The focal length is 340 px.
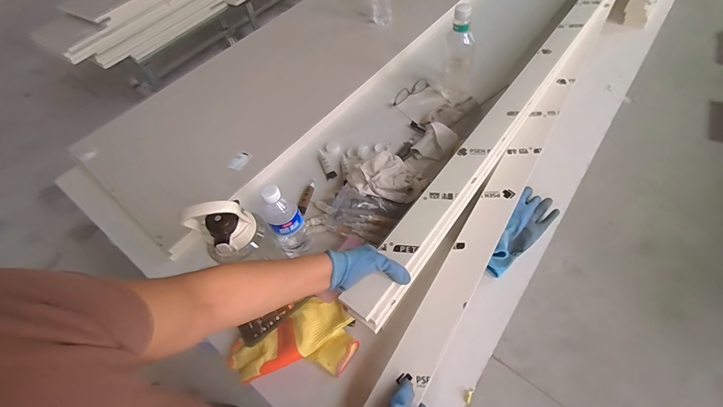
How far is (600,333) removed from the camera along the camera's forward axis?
1.291m

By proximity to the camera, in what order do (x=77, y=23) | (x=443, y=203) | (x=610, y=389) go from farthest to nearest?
(x=77, y=23) > (x=610, y=389) > (x=443, y=203)

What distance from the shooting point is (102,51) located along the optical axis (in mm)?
2041

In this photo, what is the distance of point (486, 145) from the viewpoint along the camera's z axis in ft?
2.360

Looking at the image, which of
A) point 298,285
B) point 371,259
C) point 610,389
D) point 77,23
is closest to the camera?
point 298,285

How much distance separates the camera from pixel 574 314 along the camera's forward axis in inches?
52.87

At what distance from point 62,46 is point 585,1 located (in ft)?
8.510

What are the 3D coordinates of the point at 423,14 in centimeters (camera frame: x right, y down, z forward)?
(28.0, -85.2, 153.8)

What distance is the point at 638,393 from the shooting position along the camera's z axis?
1.139m

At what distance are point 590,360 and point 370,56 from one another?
147.8 centimetres

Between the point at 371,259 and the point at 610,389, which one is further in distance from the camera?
the point at 610,389

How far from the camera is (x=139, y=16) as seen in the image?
6.684 feet

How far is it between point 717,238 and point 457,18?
61.25 inches

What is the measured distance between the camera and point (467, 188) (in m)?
0.677

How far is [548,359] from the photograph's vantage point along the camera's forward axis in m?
1.253

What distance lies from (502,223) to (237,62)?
1197mm

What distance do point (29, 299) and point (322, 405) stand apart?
52.6 cm

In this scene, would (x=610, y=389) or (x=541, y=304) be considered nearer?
(x=610, y=389)

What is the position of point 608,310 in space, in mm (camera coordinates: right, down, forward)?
(967, 418, 1335)

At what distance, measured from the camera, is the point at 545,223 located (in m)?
0.717

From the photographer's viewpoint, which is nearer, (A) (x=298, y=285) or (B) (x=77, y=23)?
(A) (x=298, y=285)

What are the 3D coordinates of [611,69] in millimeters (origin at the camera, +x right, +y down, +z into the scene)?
(711, -382, 969)

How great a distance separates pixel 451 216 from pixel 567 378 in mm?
983
